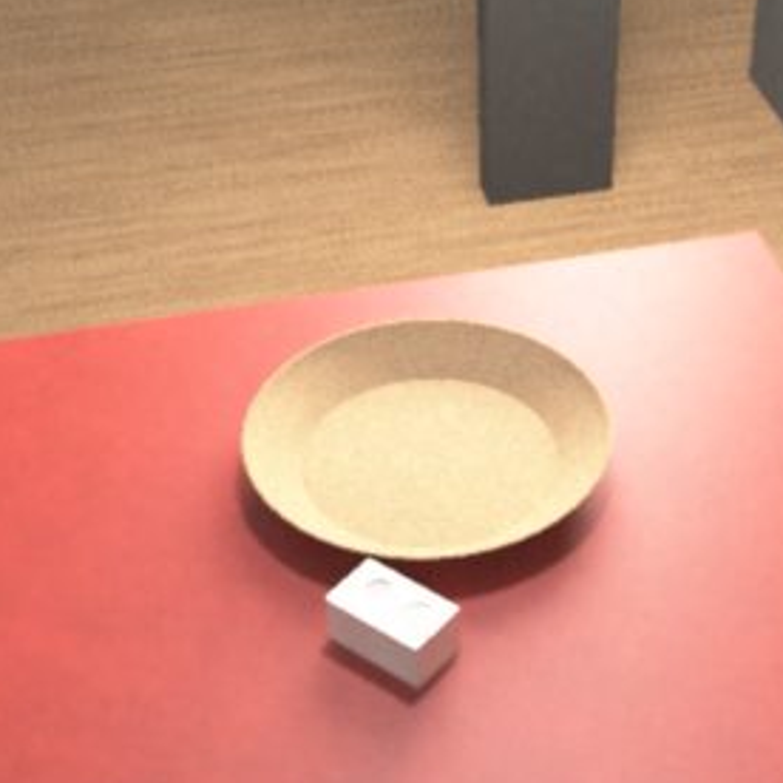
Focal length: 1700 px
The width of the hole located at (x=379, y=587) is 0.02 meters.
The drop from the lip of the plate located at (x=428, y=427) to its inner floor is 0.03 meters.
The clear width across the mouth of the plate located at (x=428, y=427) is 0.28 meters.
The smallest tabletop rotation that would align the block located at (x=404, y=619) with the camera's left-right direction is 40 deg.
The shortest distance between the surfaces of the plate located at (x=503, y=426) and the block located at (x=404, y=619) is 0.01 meters.
